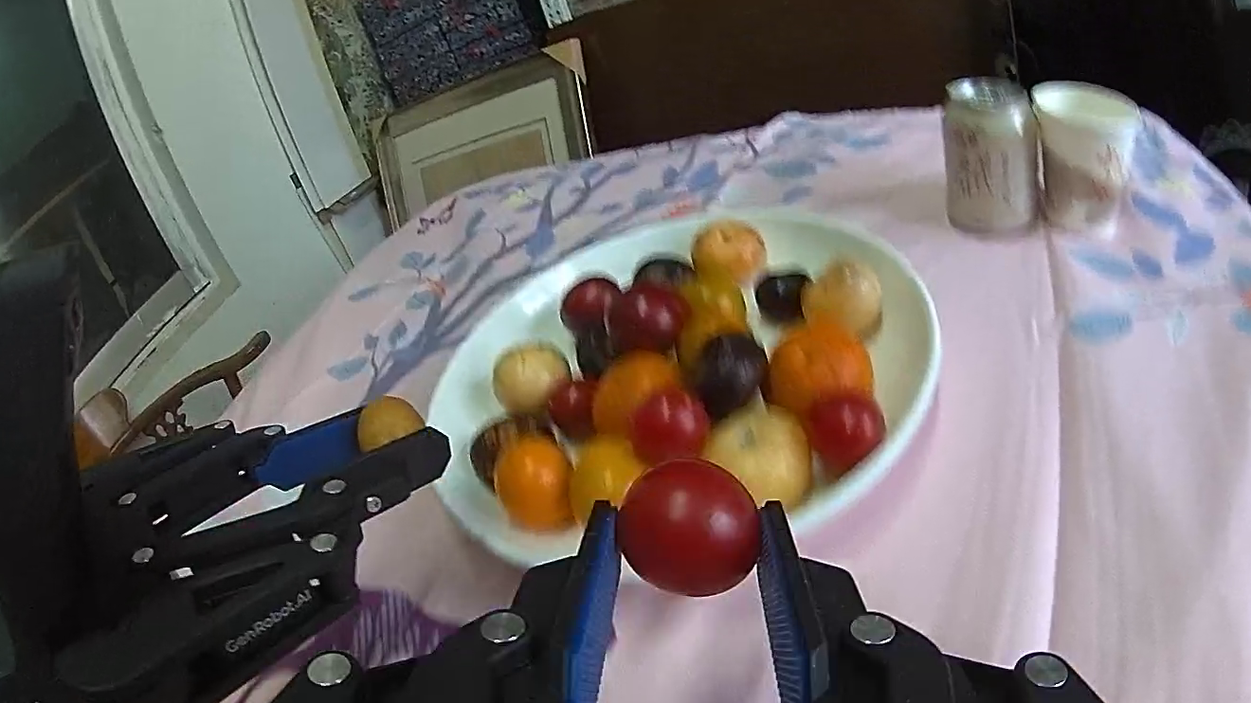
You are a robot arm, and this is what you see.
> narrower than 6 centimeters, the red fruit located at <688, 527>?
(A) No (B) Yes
(B)
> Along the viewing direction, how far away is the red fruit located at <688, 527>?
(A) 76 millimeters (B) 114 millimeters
(B)
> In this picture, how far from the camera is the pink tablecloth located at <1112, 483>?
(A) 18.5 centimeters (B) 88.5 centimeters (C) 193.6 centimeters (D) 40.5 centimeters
(A)
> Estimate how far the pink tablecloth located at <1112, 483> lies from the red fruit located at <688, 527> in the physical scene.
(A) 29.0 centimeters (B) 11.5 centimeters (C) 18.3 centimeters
(C)
